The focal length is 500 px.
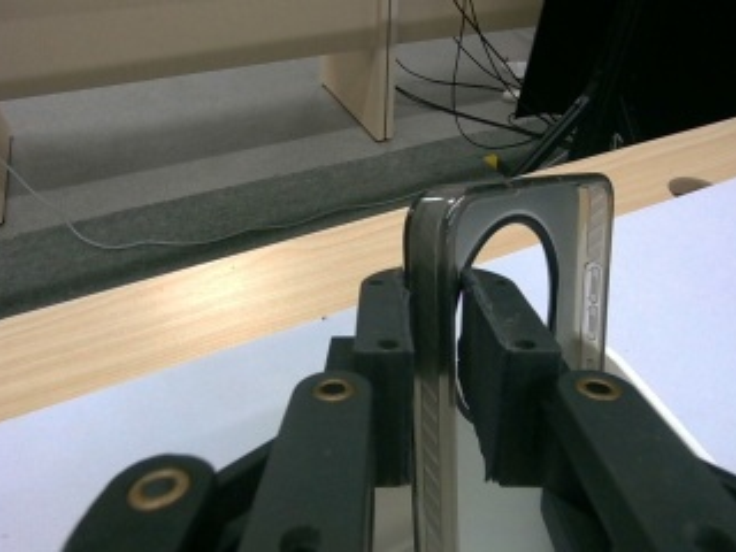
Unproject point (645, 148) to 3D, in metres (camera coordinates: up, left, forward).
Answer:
(0.124, -0.269, 0.469)

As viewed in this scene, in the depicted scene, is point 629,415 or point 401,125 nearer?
point 629,415

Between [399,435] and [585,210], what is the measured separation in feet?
0.224

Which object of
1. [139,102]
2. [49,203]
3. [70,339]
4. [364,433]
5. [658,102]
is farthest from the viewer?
[139,102]

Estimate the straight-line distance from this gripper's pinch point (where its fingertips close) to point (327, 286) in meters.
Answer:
0.230

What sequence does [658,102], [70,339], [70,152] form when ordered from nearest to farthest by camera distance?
[70,339] < [658,102] < [70,152]

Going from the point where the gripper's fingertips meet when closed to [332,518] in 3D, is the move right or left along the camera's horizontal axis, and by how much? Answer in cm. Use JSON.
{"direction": "left", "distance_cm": 1.9}

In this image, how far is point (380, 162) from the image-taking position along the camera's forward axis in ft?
5.444

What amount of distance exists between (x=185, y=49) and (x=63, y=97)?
101.1 centimetres

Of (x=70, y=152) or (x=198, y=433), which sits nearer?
(x=198, y=433)

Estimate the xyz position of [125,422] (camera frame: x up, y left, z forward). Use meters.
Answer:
(-0.070, 0.116, 0.244)

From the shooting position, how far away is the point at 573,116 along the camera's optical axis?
1378 mm

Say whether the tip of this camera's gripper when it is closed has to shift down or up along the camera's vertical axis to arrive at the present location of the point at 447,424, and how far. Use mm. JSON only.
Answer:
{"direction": "down", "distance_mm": 23}

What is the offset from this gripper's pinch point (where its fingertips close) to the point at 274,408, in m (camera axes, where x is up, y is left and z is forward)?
(-0.058, 0.061, 0.136)

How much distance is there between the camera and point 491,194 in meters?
0.102

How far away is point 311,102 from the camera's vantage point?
6.485 ft

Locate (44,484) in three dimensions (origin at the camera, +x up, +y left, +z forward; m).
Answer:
(-0.090, 0.140, 0.222)

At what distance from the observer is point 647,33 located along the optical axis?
120.0 centimetres

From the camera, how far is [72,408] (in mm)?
250

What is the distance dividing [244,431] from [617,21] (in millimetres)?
1402

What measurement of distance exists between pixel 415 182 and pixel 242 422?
1.392 m

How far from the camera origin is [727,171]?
440 millimetres

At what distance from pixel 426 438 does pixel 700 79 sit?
1367 millimetres

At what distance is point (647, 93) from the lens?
4.147 feet

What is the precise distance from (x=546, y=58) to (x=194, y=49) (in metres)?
0.960

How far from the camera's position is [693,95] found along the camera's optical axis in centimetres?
114.8
